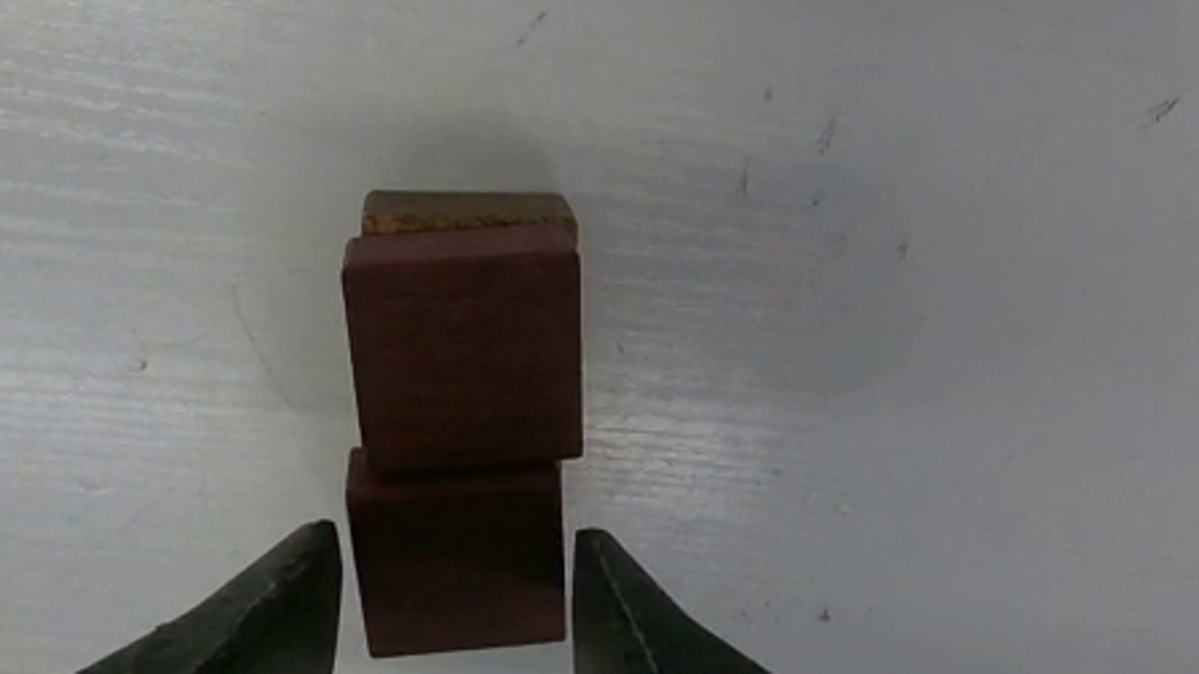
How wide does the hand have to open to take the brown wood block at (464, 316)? Something like 2.9 centimeters.
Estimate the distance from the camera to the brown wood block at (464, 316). About 13.2 centimeters from the camera.
